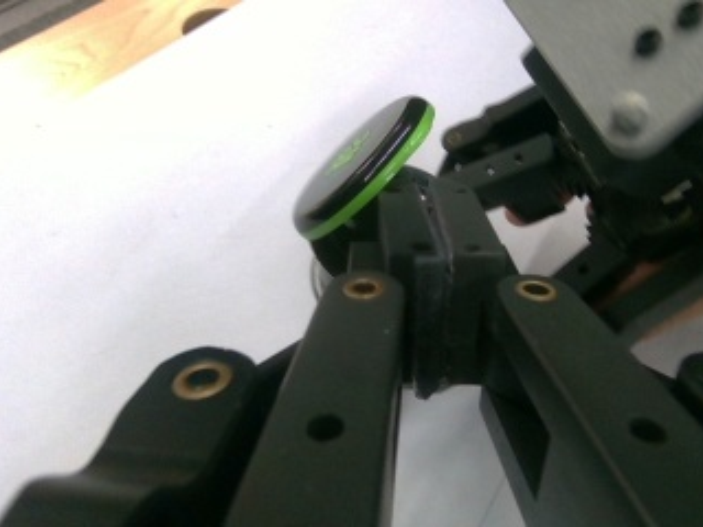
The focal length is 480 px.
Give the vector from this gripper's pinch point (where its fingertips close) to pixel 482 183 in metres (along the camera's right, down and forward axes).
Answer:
(0.029, -0.022, 0.045)

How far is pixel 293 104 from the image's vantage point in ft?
0.944

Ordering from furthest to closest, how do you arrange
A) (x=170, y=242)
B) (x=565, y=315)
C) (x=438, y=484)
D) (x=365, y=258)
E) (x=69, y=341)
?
(x=170, y=242) > (x=69, y=341) > (x=438, y=484) > (x=365, y=258) > (x=565, y=315)

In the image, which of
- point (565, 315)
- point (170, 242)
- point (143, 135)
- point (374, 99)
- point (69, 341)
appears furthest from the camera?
point (374, 99)

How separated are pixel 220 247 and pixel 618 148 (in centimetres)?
19.4

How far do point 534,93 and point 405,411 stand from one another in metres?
0.131

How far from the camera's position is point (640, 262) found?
0.122 m

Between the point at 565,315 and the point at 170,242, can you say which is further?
the point at 170,242

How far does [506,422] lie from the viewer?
83 millimetres

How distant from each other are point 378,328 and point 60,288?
0.670ft

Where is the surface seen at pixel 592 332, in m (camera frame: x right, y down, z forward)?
(0.035, 0.010, 0.066)

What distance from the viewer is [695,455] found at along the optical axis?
0.154 ft

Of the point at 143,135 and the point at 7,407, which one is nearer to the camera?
the point at 7,407

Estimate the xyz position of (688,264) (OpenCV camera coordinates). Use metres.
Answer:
(0.083, 0.000, 0.110)

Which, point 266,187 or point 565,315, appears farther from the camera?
point 266,187

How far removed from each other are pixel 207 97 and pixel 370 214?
0.205 m

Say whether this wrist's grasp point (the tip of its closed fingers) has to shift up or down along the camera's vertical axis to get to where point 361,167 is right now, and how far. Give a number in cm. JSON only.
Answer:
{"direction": "up", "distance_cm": 1.9}

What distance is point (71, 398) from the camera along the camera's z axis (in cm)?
19.9

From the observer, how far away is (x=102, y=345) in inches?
8.29

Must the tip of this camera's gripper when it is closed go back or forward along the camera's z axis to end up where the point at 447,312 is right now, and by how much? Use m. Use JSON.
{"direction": "back", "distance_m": 0.020}

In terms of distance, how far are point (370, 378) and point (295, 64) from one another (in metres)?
0.285

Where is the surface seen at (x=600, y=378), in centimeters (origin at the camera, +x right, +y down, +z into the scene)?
(3.2, 1.5, 5.8)

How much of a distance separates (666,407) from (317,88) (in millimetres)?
278

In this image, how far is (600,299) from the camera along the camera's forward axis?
0.128m

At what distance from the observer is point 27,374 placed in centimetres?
20.4

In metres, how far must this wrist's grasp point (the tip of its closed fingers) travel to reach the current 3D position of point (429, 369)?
0.030

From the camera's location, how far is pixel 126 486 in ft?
0.156
